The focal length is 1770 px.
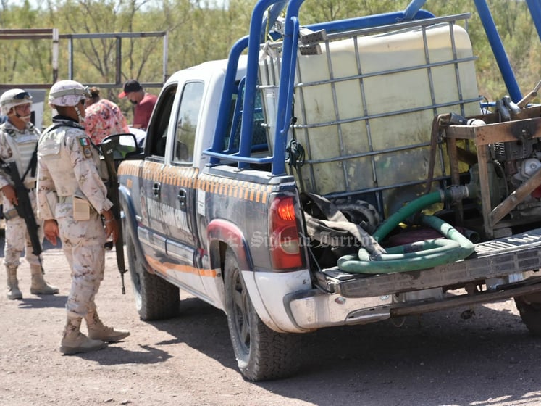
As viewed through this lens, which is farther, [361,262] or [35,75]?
[35,75]

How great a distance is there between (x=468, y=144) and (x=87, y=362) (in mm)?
3482

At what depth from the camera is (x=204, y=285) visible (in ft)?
38.8

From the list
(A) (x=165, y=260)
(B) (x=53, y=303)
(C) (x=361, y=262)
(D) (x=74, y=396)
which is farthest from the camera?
(B) (x=53, y=303)

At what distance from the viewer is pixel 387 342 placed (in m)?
12.1

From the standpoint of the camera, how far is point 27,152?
57.4 feet

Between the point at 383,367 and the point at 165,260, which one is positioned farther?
the point at 165,260

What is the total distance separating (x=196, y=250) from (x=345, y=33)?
212cm

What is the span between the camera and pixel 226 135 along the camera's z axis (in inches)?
483

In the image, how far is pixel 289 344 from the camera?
33.6 feet

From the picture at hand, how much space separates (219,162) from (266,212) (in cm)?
203

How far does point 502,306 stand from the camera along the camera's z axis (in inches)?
538

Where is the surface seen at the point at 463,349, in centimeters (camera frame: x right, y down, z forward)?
(124, 94, 1137)

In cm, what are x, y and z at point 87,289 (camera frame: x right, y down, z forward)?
(-135, 64, 1305)

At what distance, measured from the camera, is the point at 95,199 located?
12.8 m

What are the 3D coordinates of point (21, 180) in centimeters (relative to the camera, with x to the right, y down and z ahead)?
(-244, -22, 1739)

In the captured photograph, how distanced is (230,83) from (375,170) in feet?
4.63

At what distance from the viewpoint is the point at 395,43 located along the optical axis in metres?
10.6

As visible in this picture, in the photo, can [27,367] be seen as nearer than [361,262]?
No

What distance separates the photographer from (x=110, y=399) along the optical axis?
34.2 feet

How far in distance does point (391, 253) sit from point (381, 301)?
0.26m

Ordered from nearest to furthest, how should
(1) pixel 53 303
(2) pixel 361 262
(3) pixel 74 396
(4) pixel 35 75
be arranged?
1. (2) pixel 361 262
2. (3) pixel 74 396
3. (1) pixel 53 303
4. (4) pixel 35 75

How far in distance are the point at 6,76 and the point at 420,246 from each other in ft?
129
